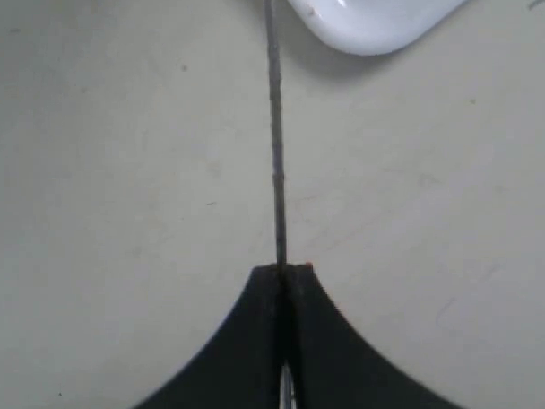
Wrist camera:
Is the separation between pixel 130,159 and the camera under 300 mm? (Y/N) Y
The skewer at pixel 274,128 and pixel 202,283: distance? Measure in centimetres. About 8.8 cm, straight-line.
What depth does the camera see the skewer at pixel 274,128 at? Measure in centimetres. Somewhere near 19.9 cm.
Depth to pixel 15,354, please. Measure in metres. Roughly 0.264 m.
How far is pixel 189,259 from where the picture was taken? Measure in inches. About 8.9 in.
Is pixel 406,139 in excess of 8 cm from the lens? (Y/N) Y
